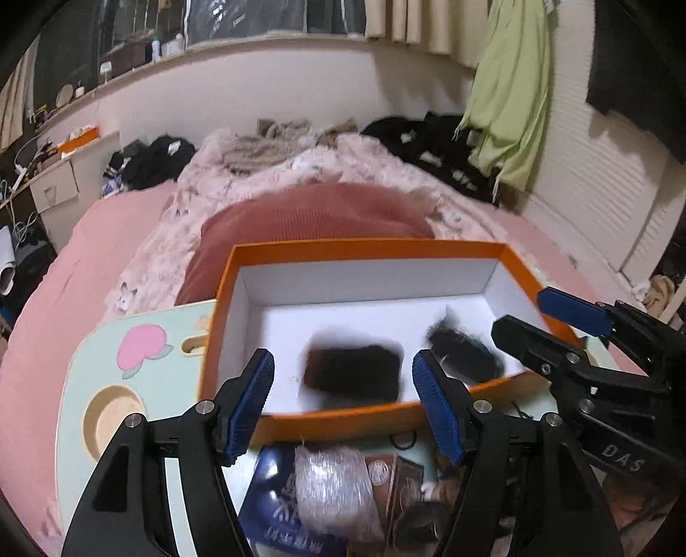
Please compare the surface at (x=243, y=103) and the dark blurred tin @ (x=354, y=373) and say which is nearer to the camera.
Should be the dark blurred tin @ (x=354, y=373).
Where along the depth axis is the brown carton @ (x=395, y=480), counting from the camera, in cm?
Looks like 10.0 cm.
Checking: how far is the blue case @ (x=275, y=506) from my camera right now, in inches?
Around 3.8 in.
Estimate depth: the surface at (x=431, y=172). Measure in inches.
About 38.0 in from the camera.
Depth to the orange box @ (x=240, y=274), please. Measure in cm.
It's about 19.1 cm away.
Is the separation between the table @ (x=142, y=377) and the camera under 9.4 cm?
No.
